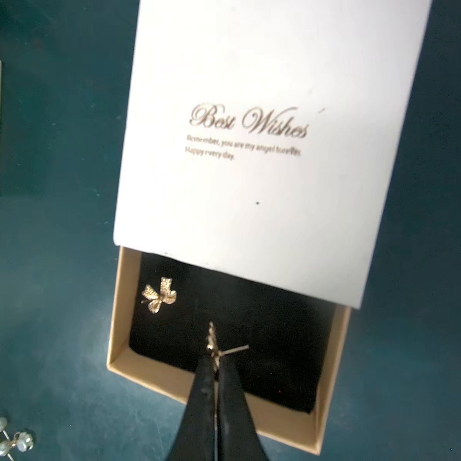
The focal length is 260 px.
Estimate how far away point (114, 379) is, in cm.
16.0
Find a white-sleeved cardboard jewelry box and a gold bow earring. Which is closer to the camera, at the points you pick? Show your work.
White-sleeved cardboard jewelry box: at (271, 88), depth ≈ 8.8 cm
Gold bow earring: at (166, 296), depth ≈ 11.9 cm
Comparison: 8.8 < 11.9
Closer: white-sleeved cardboard jewelry box
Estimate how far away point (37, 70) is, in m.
0.160
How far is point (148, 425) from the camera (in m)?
0.155
